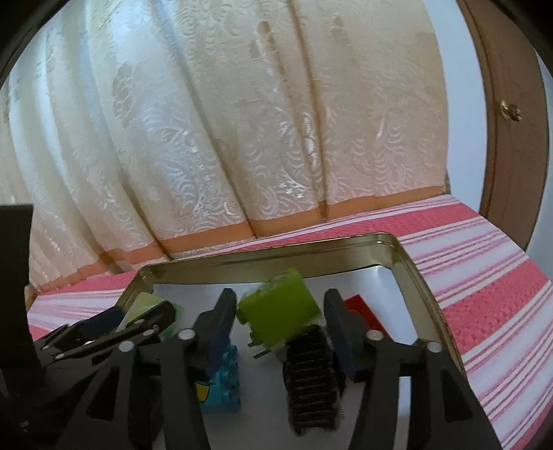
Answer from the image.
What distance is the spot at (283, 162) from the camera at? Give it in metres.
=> 0.257 m.
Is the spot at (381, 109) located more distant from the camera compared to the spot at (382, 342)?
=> Yep.
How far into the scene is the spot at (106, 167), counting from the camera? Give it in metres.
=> 0.221 m.
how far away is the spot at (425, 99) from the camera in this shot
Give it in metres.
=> 0.200 m.
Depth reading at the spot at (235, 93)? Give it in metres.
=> 0.205 m.
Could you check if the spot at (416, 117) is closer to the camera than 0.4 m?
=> Yep.
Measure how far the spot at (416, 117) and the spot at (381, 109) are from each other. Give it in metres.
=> 0.063 m.
